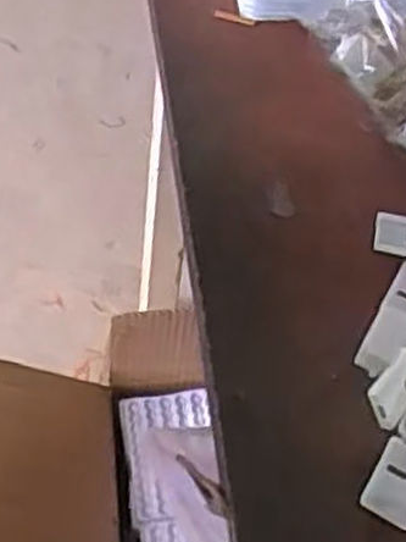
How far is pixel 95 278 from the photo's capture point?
1234 millimetres

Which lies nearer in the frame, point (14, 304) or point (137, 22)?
point (14, 304)

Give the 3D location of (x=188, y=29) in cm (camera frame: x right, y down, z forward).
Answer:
(-0.8, -12.7, 46.8)

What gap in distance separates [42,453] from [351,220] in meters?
0.552

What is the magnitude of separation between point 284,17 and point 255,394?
21.6 centimetres

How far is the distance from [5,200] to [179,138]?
91.9 centimetres

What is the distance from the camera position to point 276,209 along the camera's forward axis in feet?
1.329

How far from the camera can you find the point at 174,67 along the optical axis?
45.0 centimetres

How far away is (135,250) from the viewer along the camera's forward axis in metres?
1.263

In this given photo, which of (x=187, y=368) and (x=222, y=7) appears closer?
(x=222, y=7)

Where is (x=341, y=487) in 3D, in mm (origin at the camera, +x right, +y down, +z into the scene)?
(50, 77, 337)

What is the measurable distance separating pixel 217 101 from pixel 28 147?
38.47 inches

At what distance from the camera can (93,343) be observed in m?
1.184

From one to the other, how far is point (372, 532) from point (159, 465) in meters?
0.550

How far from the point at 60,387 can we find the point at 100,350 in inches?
10.65

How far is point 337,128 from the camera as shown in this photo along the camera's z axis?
422 mm

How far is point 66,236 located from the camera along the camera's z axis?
127.8 centimetres

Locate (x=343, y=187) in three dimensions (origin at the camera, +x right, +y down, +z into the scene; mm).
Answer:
(64, -38, 410)

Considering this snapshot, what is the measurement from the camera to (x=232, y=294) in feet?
1.258

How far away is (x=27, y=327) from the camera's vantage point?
46.79 inches

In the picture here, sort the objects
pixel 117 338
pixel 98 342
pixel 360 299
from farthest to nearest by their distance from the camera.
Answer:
pixel 98 342 > pixel 117 338 > pixel 360 299

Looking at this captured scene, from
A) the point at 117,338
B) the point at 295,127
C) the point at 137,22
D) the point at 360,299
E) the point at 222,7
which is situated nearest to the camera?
the point at 360,299
